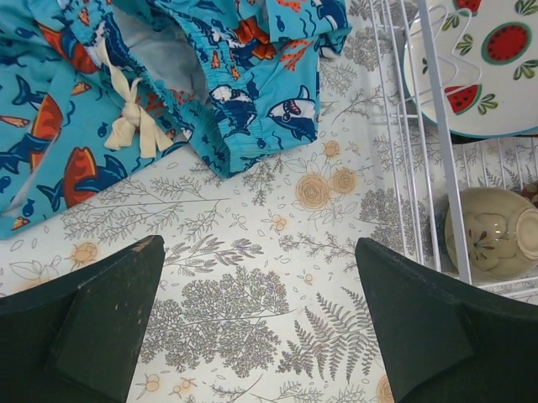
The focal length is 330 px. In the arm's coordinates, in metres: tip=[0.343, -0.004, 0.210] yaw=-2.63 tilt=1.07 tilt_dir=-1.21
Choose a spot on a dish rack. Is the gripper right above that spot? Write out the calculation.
Dish rack: pixel (475, 164)
Where the gripper would land: (210, 253)
Error right in the image ≈ 0.338 m
Error up in the image ≈ 0.121 m
Image right, in the arm's axes = (cos(yaw), sin(yaw)) = (cos(-2.63), sin(-2.63)) = (-0.872, -0.490)
Image up, in the arm's axes = (-sin(yaw), cos(yaw)) = (0.490, -0.872)
Move = error right × image right + error up × image up = 0.338 × (-0.872, -0.490) + 0.121 × (0.490, -0.872) = (-0.235, -0.271) m
New position = tip + move = (0.343, -0.004) + (-0.235, -0.271) = (0.108, -0.275) m
Length of the move = √((-0.235)² + (-0.271)²) = 0.359 m
Lined up (within 0.02 m)? 0.359 ≥ 0.02, so no
